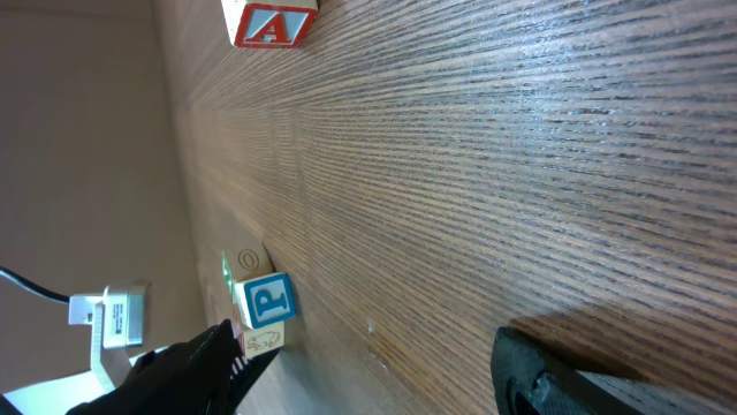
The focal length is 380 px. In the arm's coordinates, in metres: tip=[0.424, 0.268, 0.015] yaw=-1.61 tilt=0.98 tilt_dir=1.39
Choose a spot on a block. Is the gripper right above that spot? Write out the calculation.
Block: pixel (267, 23)
Spot straight below the gripper: (449, 307)
Error right in the picture ≈ -0.088 m
Error up in the picture ≈ 0.087 m
Picture right, in the arm's axes = (cos(yaw), sin(yaw)) = (cos(-1.61), sin(-1.61)) = (-0.039, -0.999)
Picture up, in the arm's axes = (-sin(yaw), cos(yaw)) = (0.999, -0.039)
Move = error right · picture right + error up · picture up = -0.088 · (-0.039, -0.999) + 0.087 · (0.999, -0.039) = (0.090, 0.085) m
New position = tip + move = (0.424, 0.268) + (0.090, 0.085) = (0.514, 0.353) m
Length of the move = √(0.090² + 0.085²) = 0.124 m
Lined up (within 0.02 m)? 0.124 ≥ 0.02, so no
